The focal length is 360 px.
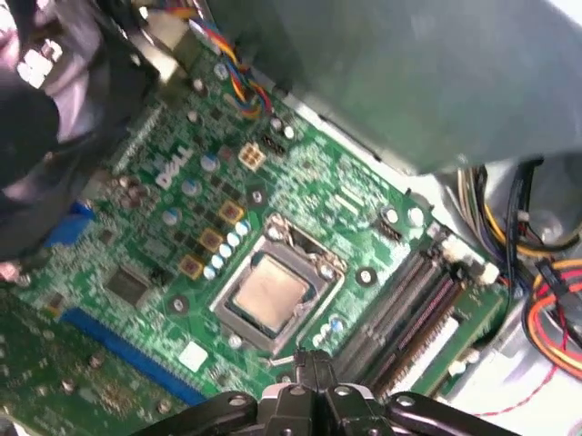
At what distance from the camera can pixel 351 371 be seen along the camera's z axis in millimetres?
203

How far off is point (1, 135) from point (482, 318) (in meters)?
0.196

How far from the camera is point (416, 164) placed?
0.571 feet

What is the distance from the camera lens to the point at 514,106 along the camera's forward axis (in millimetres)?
86

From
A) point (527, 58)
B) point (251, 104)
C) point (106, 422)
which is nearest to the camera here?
point (527, 58)

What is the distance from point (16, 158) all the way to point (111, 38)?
0.048 m

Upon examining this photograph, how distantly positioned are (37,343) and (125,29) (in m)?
0.145

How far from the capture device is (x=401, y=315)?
0.663 ft

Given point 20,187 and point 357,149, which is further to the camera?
point 357,149

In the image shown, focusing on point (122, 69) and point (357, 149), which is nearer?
point (122, 69)

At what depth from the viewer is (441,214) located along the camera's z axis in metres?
0.211

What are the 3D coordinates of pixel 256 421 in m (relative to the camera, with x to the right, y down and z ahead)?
(-0.010, 0.056, 0.100)

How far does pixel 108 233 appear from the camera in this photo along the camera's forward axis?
7.85 inches

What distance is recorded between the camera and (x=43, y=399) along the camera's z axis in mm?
143

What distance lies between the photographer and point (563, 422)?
0.226 m

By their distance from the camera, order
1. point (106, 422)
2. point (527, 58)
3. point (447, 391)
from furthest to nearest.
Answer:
point (447, 391) → point (106, 422) → point (527, 58)

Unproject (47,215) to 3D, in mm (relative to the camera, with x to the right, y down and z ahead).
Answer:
(-98, -3, 143)

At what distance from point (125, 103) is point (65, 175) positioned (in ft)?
0.130

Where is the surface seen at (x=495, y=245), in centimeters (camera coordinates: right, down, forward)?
(11.1, 1.3, 19.5)

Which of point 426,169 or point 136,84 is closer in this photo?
point 136,84

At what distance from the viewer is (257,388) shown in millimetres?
206

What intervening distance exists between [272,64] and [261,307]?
12.8cm

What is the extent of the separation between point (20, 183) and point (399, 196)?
0.177 metres
